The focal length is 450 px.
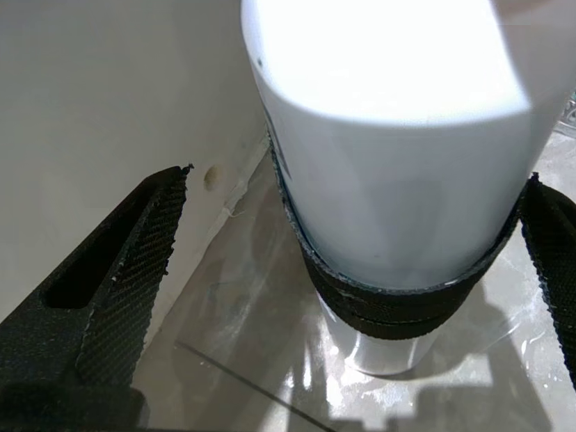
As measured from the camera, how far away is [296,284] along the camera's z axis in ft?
0.962

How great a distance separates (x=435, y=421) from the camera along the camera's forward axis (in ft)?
0.814

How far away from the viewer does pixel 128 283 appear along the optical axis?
8.8cm

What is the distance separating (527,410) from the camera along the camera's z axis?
0.795ft

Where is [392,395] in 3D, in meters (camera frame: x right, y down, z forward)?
(0.061, 0.104, 0.258)

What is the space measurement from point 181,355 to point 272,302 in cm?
6.5

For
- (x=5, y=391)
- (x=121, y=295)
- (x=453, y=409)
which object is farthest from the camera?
(x=453, y=409)

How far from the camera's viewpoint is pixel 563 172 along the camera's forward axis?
292 mm

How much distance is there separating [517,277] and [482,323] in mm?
37

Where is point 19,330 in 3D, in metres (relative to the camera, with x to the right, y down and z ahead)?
(-0.042, 0.018, 0.073)

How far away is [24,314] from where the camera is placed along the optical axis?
7.5cm

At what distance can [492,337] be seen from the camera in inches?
10.25

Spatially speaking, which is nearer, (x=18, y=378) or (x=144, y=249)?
(x=18, y=378)

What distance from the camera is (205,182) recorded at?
291 mm

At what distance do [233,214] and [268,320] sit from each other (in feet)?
0.263

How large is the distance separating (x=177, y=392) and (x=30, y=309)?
22.2 centimetres

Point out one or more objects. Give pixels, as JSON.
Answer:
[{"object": "black band", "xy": [394, 313]}]

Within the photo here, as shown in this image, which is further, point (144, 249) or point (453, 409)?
point (453, 409)
